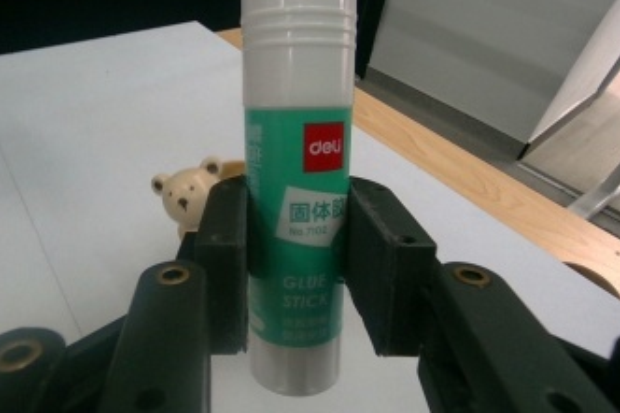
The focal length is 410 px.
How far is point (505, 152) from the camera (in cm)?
152.4
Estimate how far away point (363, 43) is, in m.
1.721
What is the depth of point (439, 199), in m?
0.334
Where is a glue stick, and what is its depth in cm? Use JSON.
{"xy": [297, 10], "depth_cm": 8.3}
